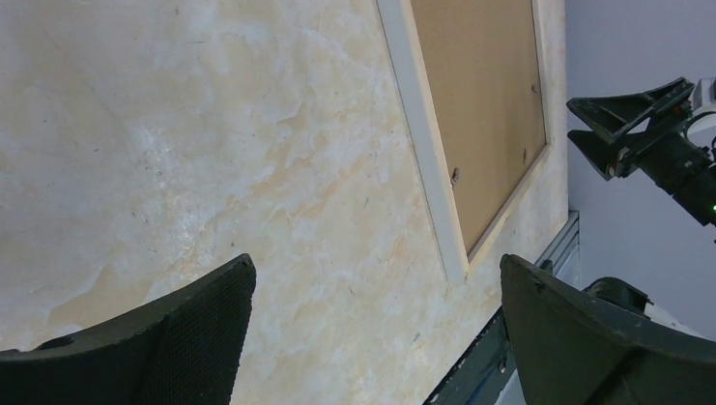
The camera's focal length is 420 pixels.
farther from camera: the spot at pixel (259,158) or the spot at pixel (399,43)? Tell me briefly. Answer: The spot at pixel (399,43), by depth.
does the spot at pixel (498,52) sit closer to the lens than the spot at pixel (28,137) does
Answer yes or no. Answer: no
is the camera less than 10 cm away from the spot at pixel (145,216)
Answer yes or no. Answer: no
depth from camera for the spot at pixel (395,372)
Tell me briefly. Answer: It's 37.7 cm away.
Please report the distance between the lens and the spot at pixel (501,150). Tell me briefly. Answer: 50.5 cm from the camera.
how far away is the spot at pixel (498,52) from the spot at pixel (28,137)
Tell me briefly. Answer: That's roughly 45.7 cm.
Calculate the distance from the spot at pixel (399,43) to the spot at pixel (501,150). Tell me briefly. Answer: Roughly 22.9 cm in a straight line.
